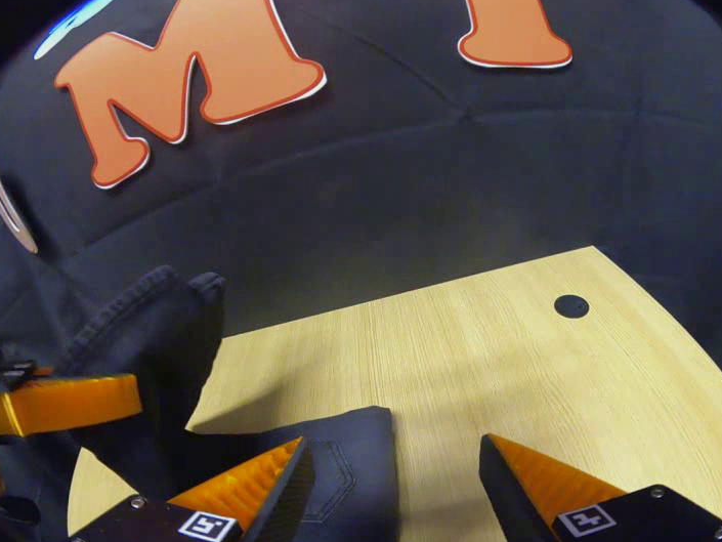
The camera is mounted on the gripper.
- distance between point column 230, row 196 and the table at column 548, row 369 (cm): 48.9
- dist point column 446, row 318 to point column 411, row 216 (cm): 18.6
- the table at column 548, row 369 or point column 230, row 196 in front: table at column 548, row 369
